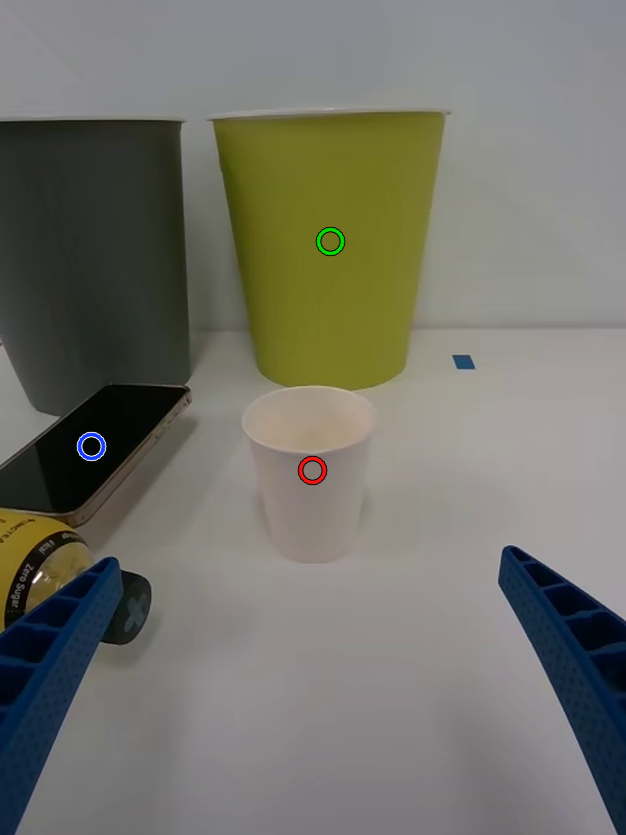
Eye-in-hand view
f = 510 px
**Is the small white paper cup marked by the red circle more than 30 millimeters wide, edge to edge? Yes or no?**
Yes.

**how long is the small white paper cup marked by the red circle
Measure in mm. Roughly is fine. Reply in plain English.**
around 99 millimeters

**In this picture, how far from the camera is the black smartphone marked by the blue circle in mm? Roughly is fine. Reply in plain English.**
327 millimeters, roughly.

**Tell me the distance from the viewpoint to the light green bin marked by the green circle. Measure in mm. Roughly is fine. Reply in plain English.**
Close to 402 millimeters.

